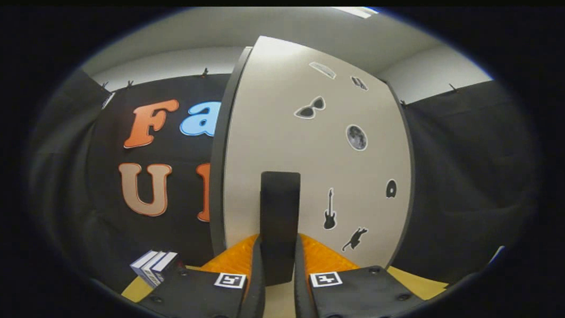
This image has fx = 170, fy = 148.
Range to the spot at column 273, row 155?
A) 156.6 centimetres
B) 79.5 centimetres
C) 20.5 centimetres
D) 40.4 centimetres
C
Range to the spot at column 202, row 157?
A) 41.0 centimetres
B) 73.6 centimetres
B
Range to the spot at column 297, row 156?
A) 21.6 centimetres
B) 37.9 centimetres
A
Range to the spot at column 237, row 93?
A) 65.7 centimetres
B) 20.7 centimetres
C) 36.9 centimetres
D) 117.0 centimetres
B
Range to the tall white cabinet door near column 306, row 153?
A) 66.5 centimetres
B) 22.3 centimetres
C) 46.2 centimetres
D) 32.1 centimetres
B
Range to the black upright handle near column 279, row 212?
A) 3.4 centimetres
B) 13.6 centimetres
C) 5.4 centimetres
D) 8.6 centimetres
B
